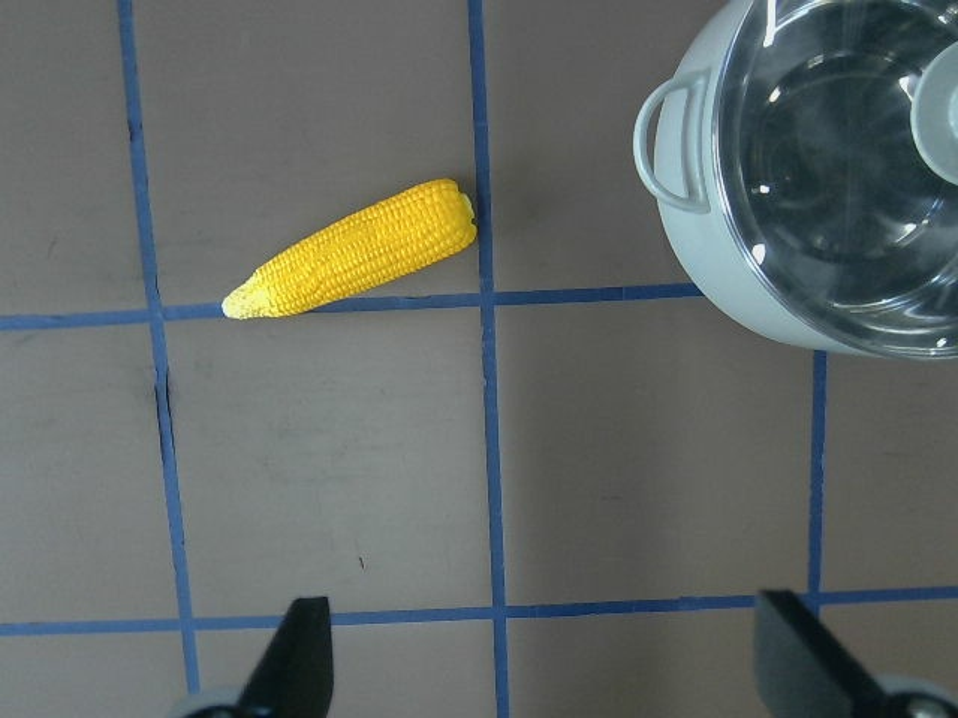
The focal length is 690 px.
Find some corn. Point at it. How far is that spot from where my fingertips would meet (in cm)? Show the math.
Where the fingertips would meet: at (536, 609), depth: about 16.0 cm
Corn: at (410, 231), depth: about 44.6 cm
Forward = object depth - fingertip depth = 44.6 - 16.0 = 28.6 cm
Right of the fingertips: about -6.0 cm
Down from the fingertips: about -14.0 cm
Distance = sqrt(forward^2 + right^2 + down^2) = sqrt(28.6^2 + (-6.0)^2 + (-14.0)^2) = 32.4 cm
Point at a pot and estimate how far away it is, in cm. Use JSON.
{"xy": [803, 175], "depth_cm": 43.5}
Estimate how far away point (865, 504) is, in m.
0.518
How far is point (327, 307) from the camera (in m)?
0.500
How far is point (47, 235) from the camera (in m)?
0.493
